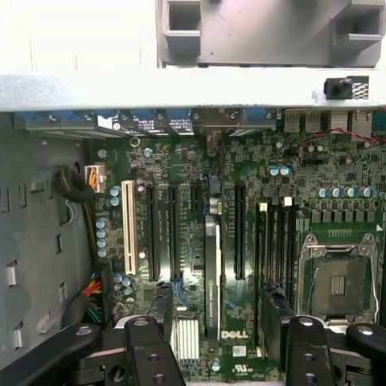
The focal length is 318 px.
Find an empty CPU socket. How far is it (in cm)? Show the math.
Location: (339, 282)
Endpoints: (298, 278), (372, 278)
Apparent span = 372 - 298 = 74 px
Actual span ≈ 7.3 cm
Depth = focal length * actual span / apparent span = 318 * 7.3 / 74 = 31.4 cm
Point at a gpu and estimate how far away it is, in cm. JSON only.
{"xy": [211, 273], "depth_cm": 23.0}
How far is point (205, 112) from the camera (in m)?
0.178
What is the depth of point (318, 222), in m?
0.295
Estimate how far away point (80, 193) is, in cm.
23.7
